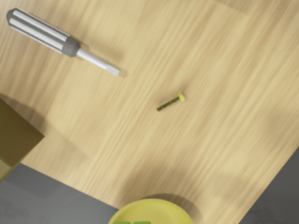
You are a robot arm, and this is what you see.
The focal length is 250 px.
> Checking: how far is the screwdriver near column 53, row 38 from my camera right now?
17.1 cm
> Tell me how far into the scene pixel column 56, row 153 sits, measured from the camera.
20.4 cm
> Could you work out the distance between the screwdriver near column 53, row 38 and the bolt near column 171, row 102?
9.6 cm
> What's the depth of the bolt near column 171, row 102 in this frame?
19.4 cm
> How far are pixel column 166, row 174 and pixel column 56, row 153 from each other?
9.5 cm
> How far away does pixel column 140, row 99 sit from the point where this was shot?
19.7 cm
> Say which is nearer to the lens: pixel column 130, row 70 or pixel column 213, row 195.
pixel column 130, row 70
